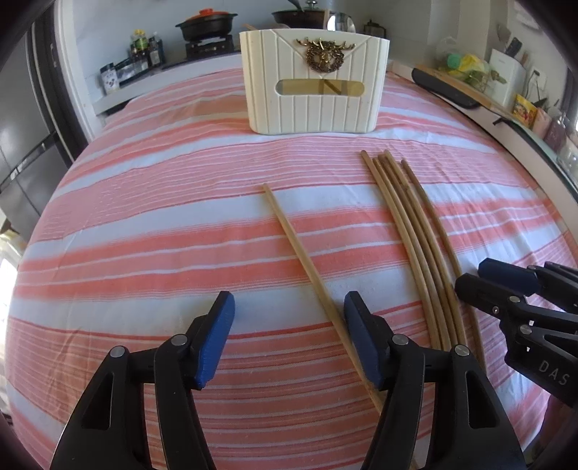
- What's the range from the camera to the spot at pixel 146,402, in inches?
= 3.2
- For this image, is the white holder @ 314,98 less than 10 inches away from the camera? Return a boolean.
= True
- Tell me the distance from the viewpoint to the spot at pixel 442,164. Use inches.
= 8.2
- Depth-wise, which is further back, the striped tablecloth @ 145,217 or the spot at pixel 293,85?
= spot at pixel 293,85
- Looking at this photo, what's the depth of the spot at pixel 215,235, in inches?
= 5.9
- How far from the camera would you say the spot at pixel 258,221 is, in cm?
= 15.7
